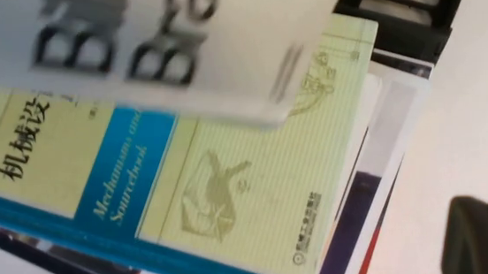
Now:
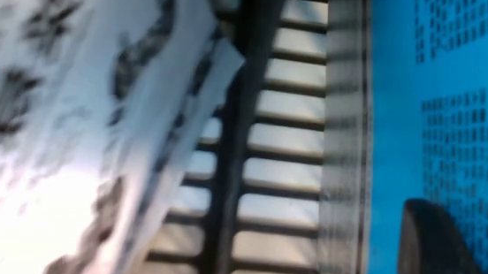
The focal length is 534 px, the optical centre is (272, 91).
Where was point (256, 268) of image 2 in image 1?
out of view
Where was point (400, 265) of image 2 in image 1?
on the gripper
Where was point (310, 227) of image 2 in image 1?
out of view
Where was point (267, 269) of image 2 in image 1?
out of view
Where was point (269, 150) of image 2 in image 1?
out of view
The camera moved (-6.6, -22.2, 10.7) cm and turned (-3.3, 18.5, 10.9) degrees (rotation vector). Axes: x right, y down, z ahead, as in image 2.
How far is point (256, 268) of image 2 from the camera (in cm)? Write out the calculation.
In image 1: out of view, so can't triangulate
Estimated depth ≈ 34.3 cm
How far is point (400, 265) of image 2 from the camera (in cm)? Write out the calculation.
In image 1: it moves with the camera, so can't triangulate
Estimated depth ≈ 11.6 cm
